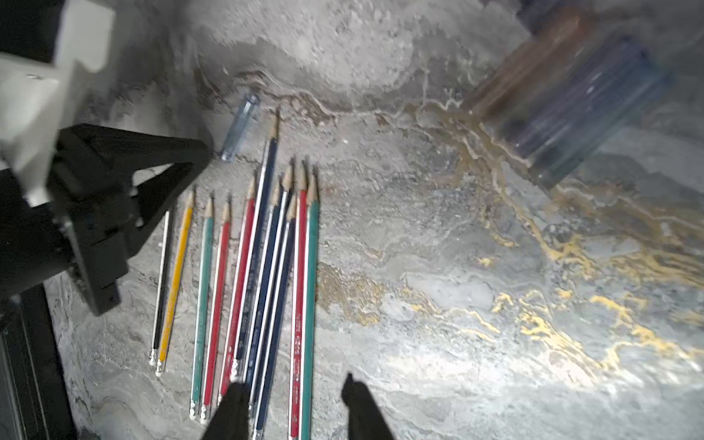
The camera is separated from pixel <387, 307> by 0.210 meters.
From the viewpoint of this photo, pixel <11, 202> is 0.182 meters away.
Between pixel <205, 413> and pixel <589, 255>, the one lying at greater depth is pixel <205, 413>.
